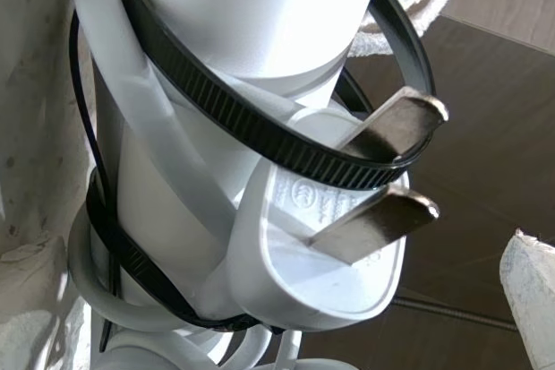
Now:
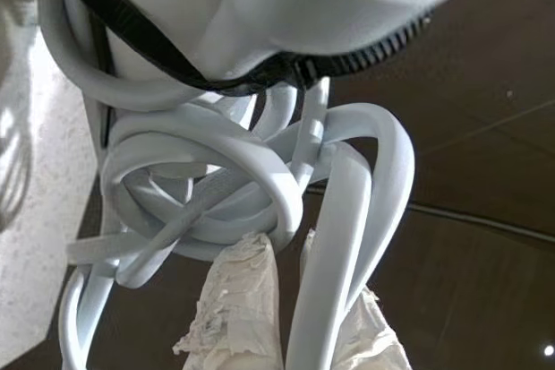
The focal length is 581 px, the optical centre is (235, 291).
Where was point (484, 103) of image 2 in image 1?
[534, 220]
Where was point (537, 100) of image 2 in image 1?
out of view
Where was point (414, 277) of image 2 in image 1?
out of view
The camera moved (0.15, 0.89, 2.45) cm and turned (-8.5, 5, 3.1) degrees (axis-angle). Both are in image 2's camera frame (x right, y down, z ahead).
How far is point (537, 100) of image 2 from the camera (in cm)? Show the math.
Match in image 1: out of view, so can't triangulate
Estimated depth ≈ 47.0 cm
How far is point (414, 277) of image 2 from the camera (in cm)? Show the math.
Match in image 1: out of view, so can't triangulate
Estimated depth ≈ 97.5 cm
